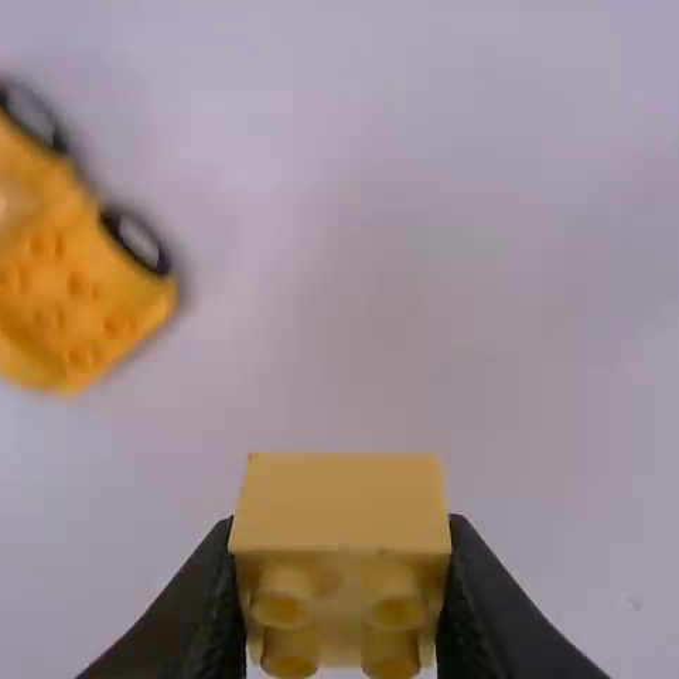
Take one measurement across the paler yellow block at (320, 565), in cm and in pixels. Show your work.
Actual size ≈ 3.0 cm
Edges: (236, 565), (446, 565)
Size in pixels = 446 - 236 = 210 px
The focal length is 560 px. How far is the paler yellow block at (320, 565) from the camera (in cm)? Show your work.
Distance from the camera = focal length × actual size / size in pixels = 560 × 3.0 / 210 = 8.0 cm
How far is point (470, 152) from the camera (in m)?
0.180
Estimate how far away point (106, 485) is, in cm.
20.8
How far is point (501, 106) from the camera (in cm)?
17.7
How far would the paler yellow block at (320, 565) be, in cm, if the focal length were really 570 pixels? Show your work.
Distance from the camera = focal length × actual size / size in pixels = 570 × 3.0 / 210 = 8.1 cm
